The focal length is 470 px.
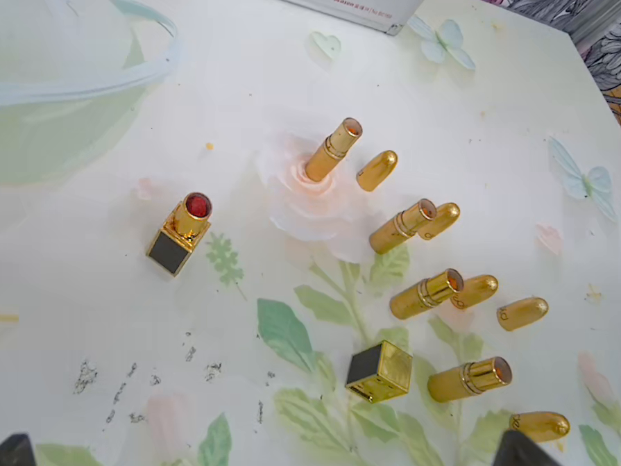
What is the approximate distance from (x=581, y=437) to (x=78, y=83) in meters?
0.47

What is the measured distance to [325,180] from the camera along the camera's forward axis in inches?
15.56

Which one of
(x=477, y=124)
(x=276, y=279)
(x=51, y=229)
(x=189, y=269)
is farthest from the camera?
(x=477, y=124)

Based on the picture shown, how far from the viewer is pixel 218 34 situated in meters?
0.40

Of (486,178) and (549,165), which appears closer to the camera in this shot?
(486,178)

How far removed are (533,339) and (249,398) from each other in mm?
280

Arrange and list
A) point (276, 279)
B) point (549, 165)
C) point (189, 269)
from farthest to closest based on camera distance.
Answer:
1. point (549, 165)
2. point (276, 279)
3. point (189, 269)

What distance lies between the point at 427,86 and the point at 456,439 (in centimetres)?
34.5

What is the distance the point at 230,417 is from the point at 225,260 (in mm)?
93

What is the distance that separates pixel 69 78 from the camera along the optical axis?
31.3cm

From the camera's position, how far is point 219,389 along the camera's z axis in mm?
281

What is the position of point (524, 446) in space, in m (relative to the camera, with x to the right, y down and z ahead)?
(0.040, 0.038, 0.096)

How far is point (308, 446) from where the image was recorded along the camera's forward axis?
0.29 metres

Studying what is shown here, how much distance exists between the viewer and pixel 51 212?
27.1cm

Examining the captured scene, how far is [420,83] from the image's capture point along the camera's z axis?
0.53m

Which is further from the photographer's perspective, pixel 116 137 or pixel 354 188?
pixel 354 188

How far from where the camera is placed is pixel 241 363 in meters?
0.29

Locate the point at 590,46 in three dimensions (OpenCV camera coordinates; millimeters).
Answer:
(493, -313, 855)

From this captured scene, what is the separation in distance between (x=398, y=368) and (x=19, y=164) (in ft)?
0.86

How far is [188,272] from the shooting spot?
0.30m

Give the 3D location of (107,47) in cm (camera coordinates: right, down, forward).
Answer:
(-15.7, -13.4, 33.8)

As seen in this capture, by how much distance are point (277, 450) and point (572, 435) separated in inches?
10.55

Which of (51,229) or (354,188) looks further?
(354,188)
